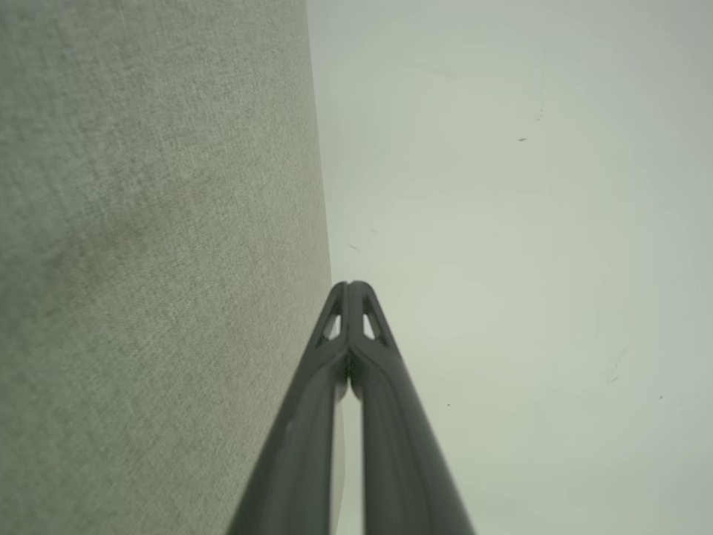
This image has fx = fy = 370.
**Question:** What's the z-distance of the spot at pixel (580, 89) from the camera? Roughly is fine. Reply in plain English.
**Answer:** The picture puts the spot at pixel (580, 89) at a depth of 0.37 m.

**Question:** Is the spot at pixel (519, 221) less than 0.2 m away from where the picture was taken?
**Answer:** No.

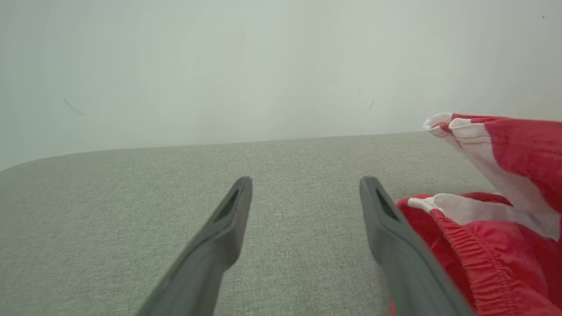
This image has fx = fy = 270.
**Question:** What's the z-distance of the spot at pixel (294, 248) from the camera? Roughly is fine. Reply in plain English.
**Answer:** The picture puts the spot at pixel (294, 248) at a depth of 0.20 m.

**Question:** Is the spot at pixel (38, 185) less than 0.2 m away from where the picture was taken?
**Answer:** No.

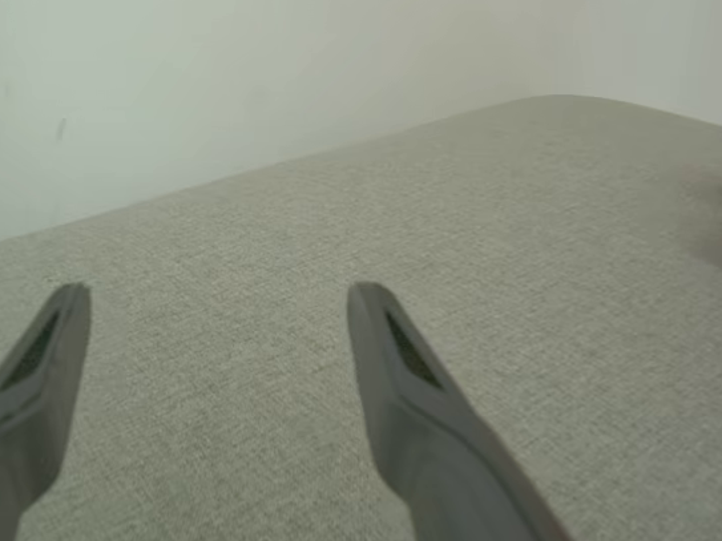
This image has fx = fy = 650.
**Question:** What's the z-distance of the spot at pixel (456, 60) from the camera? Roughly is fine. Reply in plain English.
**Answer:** The picture puts the spot at pixel (456, 60) at a depth of 0.67 m.

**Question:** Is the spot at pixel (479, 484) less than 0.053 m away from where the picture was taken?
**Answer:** No.

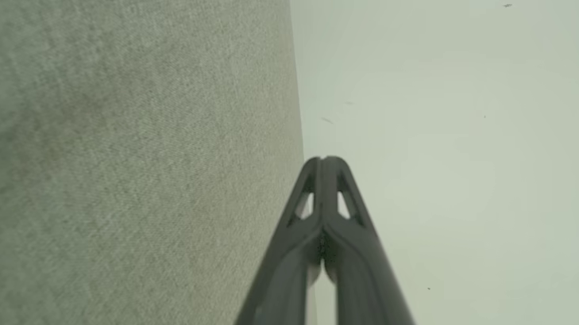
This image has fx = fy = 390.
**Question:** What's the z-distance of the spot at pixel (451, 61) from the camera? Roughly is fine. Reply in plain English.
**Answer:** The picture puts the spot at pixel (451, 61) at a depth of 0.40 m.

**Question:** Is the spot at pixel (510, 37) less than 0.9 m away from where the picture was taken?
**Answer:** Yes.

